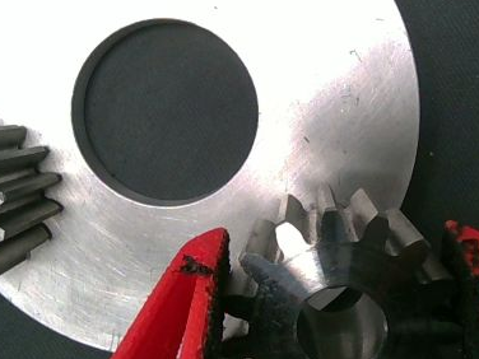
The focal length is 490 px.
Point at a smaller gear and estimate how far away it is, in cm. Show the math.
Pixel: (370, 303)
Edge pixels: (227, 306), (443, 306)
Size in pixels = 443 - 227 = 216 px
Physical size ≈ 3.8 cm
Depth = focal length × physical size / size in pixels = 490 × 3.8 / 216 = 8.6 cm
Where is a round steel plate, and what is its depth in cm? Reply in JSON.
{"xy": [307, 13], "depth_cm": 13.1}
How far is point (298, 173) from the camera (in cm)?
13.3
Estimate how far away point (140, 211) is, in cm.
13.5
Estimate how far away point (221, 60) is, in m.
0.14
